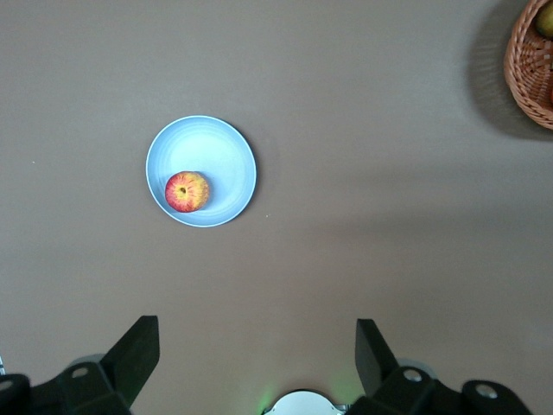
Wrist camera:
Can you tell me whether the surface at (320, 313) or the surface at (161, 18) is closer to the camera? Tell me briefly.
Looks like the surface at (161, 18).
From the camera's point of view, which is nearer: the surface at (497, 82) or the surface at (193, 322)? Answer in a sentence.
The surface at (497, 82) is closer to the camera.
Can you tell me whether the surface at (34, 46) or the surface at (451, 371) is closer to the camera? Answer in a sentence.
That would be the surface at (34, 46).
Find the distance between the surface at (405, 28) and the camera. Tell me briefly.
Somewhere near 55.2 centimeters.
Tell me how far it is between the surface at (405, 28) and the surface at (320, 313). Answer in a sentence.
They're about 53.7 centimeters apart.
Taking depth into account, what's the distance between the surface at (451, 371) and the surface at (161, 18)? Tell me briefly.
Close to 86.8 centimeters.
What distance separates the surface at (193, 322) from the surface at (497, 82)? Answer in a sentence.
It's about 71.4 centimeters.
